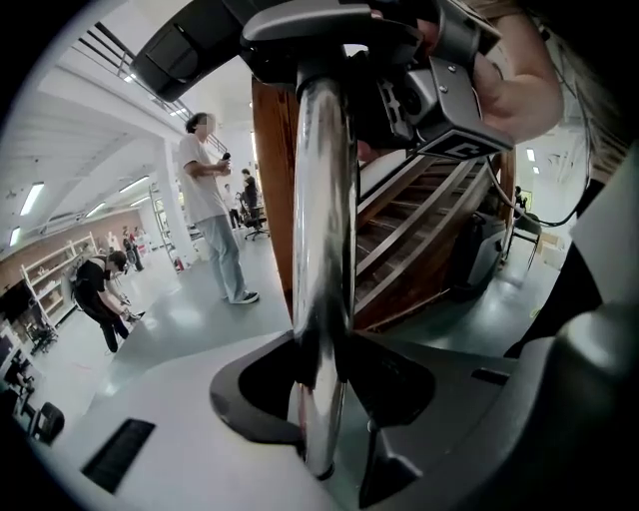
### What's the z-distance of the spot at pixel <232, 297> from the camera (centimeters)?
About 131.3 centimeters from the camera.

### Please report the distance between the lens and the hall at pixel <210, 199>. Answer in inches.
Somewhere near 38.7 inches.

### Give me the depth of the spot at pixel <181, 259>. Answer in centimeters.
About 221.6 centimeters from the camera.

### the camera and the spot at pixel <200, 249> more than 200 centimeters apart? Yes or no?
Yes

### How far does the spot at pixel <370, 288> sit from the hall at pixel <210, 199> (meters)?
It comes to 1.322 meters.

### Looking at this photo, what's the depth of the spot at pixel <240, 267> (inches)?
Roughly 51.4 inches.

